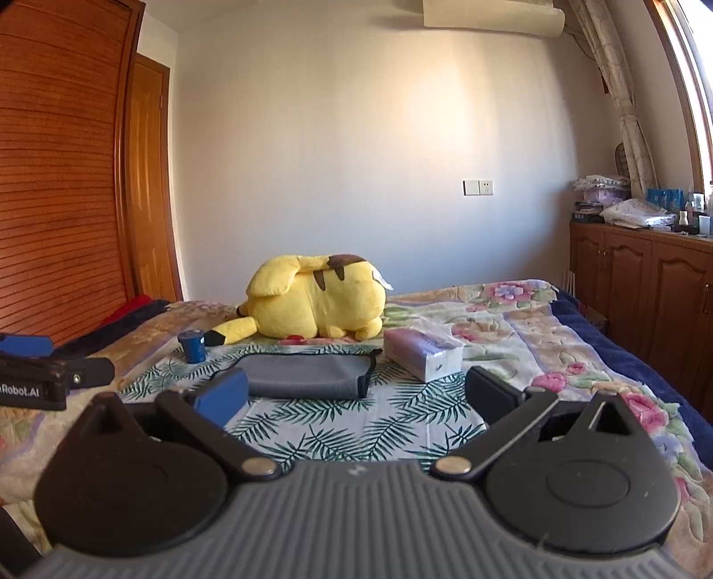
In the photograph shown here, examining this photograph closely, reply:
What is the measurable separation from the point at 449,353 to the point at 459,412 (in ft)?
0.42

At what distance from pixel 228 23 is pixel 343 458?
2538 millimetres

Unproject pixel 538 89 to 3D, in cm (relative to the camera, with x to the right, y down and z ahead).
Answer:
(106.3, -120.4, 146.5)

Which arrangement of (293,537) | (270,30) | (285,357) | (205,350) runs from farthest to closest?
(270,30) > (205,350) > (285,357) > (293,537)

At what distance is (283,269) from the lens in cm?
85.2

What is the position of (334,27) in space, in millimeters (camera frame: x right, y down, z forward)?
(-153, -1618, 1524)

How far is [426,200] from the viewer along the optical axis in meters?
1.74

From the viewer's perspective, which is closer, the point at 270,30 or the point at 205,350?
the point at 205,350

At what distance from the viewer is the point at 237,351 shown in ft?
2.44

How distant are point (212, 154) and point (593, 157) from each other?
2.36m

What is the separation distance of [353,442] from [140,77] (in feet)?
7.54

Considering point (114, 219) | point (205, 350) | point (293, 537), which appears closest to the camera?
point (293, 537)

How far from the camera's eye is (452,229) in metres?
1.75

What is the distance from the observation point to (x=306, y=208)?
1827 millimetres

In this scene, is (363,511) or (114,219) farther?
(114,219)

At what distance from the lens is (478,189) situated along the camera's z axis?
1679 mm

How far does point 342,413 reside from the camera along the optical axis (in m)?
0.48

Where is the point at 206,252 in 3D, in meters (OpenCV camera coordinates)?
(-0.991, -0.260, 1.968)

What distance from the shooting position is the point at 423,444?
39.4 centimetres

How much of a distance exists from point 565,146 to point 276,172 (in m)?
1.73

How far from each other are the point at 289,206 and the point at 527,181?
4.536 feet

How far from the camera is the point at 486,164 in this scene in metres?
1.64
